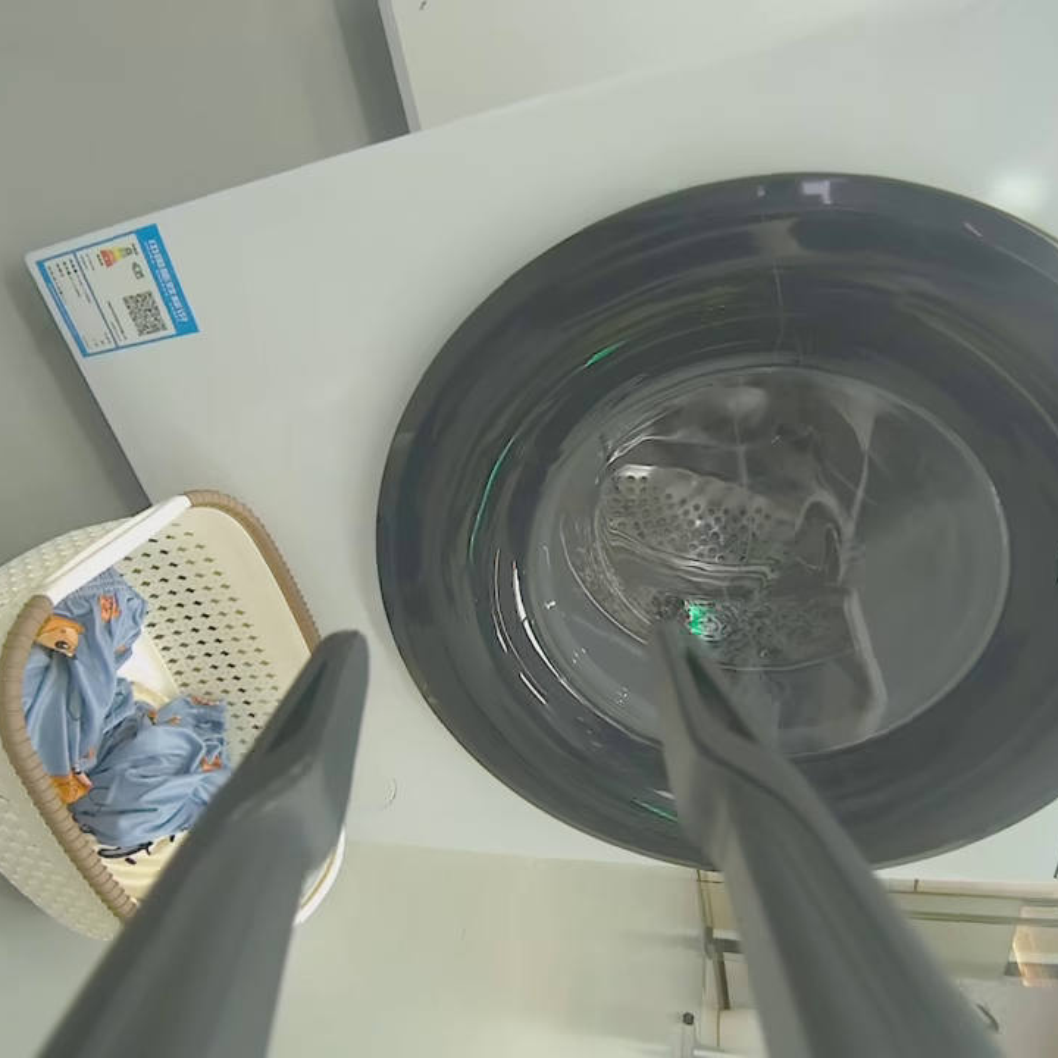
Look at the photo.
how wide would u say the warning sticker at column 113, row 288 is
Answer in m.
0.068 m.
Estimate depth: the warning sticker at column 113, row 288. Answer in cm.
48.0 cm.
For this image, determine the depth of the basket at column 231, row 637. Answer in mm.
584 mm.
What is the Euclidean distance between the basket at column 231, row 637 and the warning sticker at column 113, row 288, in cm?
26.9 cm.
